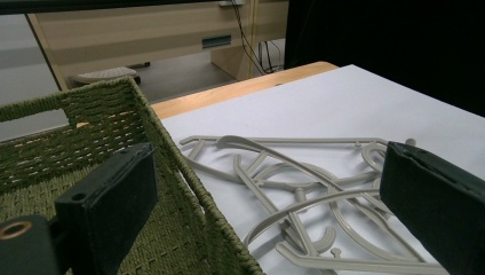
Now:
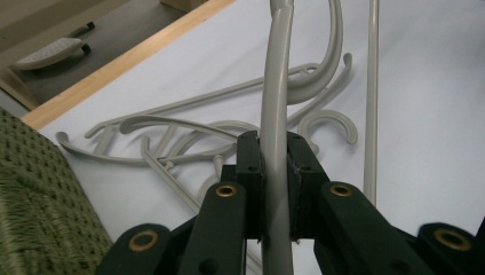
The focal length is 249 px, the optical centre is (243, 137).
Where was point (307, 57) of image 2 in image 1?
[375, 134]
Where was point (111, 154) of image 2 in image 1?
[200, 162]
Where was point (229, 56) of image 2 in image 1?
[304, 116]
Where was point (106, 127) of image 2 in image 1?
[200, 140]
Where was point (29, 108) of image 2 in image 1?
hidden
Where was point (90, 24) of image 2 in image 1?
[147, 63]
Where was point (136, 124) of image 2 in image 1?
[232, 143]
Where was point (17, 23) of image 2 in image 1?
[101, 46]
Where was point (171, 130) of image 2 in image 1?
[261, 157]
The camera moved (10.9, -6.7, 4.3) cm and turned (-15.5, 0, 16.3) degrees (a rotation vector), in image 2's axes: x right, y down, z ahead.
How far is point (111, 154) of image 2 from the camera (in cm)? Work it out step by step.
Match in image 1: (200, 162)
Lens distortion: small
Without the rotation = (200, 162) rotated by (15.5, 0, -16.3) degrees = (199, 106)
Parallax in x = 199 − 111 = 88 px
Pixels from centre = 199 − 243 = -44 px
Depth = (focal length × move right − pixels from centre × move ahead) ÷ parallax = (249 × 10.9 − (-44) × 4.3) ÷ 88 = (2714.1 − (-189.2)) ÷ 88 = 2903.3 ÷ 88 = 33.0 cm
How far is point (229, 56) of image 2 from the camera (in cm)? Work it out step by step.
Match in image 1: (304, 116)
Lens distortion: small
Without the rotation = (304, 116) rotated by (15.5, 0, -16.3) degrees = (289, 28)
Parallax in x = 289 − 229 = 60 px
Pixels from centre = 289 − 243 = 46 px
Depth = (focal length × move right − pixels from centre × move ahead) ÷ parallax = (249 × 10.9 − 46 × 4.3) ÷ 60 = (2714.1 − 197.8) ÷ 60 = 2516.3 ÷ 60 = 41.9 cm
